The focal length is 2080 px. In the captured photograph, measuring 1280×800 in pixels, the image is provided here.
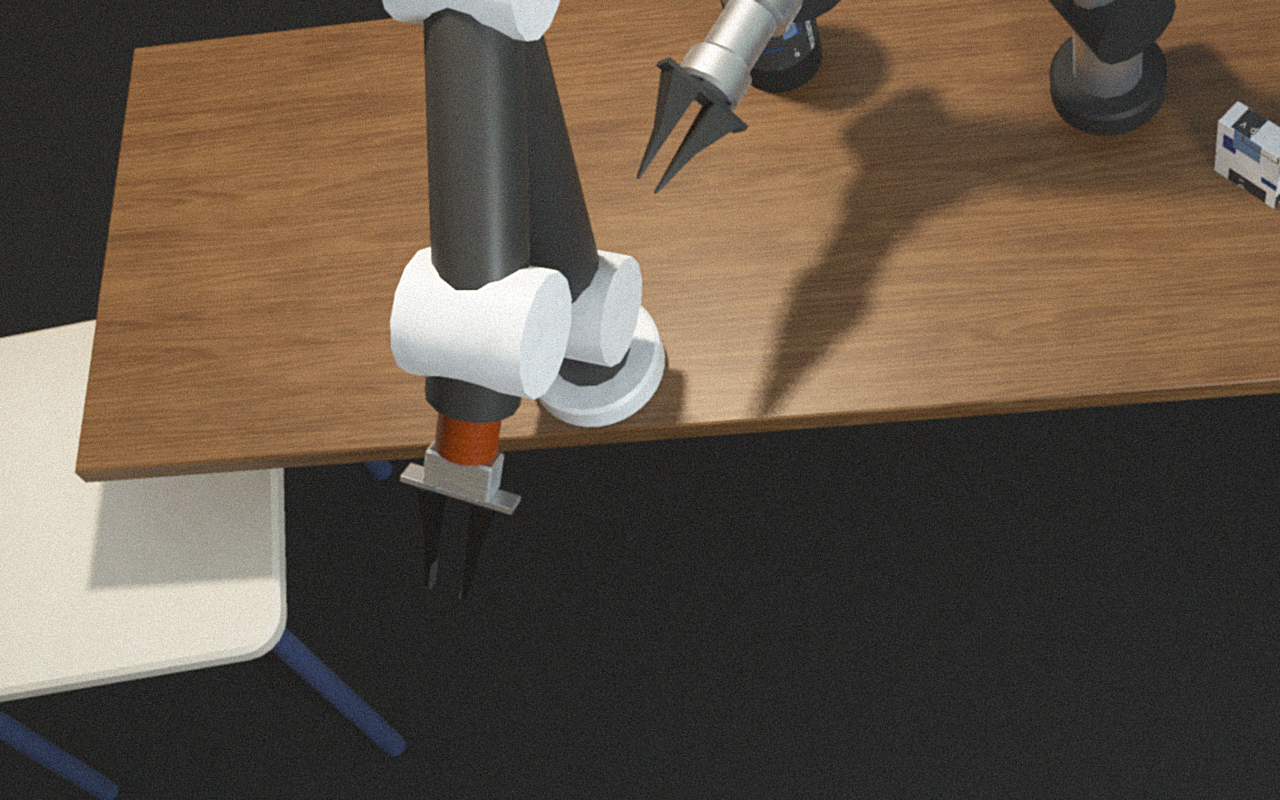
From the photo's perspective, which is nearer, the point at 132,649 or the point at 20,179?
the point at 132,649

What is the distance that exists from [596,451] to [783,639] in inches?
14.28

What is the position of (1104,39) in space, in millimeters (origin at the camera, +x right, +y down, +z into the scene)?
(422, -327, 1886)

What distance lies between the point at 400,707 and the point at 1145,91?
3.952 feet

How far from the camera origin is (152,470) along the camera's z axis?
2.11 meters

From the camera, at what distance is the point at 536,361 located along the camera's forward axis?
5.334ft

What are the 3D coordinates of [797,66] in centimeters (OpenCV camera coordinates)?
(15.9, -33.7, 210.3)

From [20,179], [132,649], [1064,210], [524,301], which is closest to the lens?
[524,301]

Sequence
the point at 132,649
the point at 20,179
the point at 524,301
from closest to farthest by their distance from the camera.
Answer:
1. the point at 524,301
2. the point at 132,649
3. the point at 20,179

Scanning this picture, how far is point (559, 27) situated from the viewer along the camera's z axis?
2.23 meters

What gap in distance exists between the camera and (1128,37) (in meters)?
1.90

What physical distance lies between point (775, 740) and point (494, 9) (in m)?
1.21

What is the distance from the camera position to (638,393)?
6.513 ft

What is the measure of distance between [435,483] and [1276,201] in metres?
0.84

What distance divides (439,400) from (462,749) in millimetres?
1012

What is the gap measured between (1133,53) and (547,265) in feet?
1.93

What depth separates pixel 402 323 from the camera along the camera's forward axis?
1618 millimetres

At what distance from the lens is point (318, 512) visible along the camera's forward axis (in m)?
2.75

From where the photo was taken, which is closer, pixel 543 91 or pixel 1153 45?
pixel 543 91

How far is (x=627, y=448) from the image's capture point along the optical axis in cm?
270.0

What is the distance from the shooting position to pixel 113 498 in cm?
228.5

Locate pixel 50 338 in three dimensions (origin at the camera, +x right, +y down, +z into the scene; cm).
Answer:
(-67.9, -7.1, 239.5)

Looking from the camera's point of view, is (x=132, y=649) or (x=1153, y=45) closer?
(x=1153, y=45)
